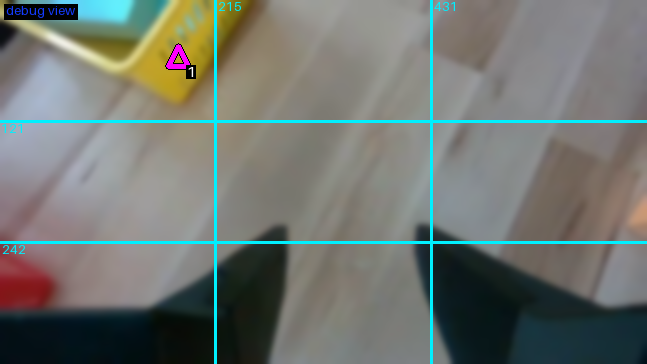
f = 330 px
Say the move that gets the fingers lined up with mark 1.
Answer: 3.3 inches left, 2.4 inches up
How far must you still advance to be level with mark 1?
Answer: around 3.0 inches
